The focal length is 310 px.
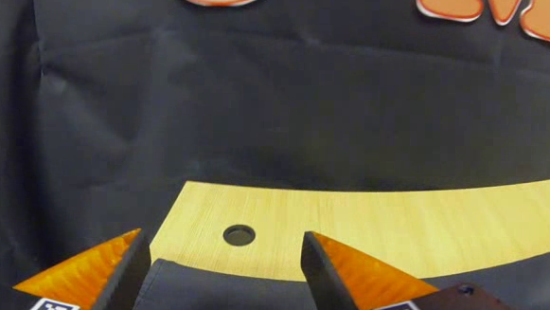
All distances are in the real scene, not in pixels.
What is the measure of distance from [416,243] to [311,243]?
1.158 ft

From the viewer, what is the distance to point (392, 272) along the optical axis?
112mm

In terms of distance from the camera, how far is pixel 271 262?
1.243ft

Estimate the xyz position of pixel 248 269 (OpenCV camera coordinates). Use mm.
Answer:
(-28, 167, 363)

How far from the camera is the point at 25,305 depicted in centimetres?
6.0

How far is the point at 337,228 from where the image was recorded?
1.454 feet

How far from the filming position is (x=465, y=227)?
17.35 inches

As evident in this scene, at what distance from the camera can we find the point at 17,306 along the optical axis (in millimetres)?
57

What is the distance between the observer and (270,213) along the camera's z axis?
464 mm

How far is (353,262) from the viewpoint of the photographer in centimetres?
12.5

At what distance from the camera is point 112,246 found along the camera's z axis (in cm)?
12.1

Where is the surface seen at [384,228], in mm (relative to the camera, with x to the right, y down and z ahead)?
(174, 134, 445)

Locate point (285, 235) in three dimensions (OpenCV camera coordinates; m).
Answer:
(0.018, 0.132, 0.425)
